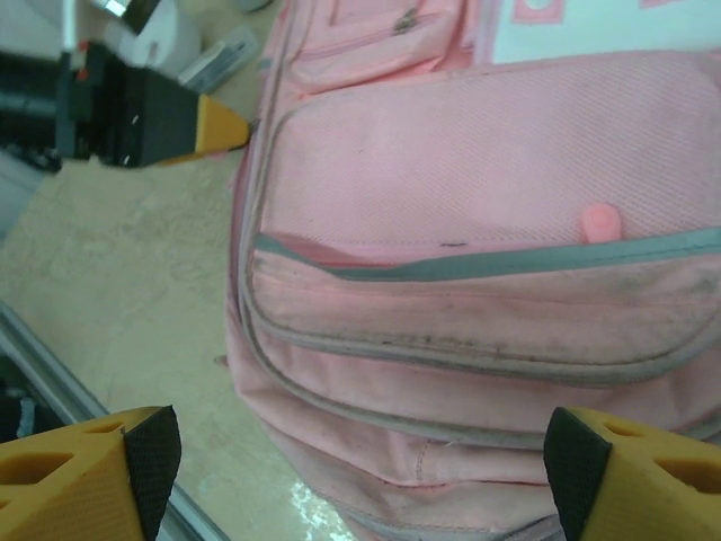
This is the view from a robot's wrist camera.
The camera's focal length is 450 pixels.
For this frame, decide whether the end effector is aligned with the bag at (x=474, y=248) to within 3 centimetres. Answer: no
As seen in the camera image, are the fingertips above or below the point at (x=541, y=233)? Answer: below
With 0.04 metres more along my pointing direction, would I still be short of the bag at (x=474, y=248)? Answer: yes
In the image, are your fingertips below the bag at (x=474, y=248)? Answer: yes
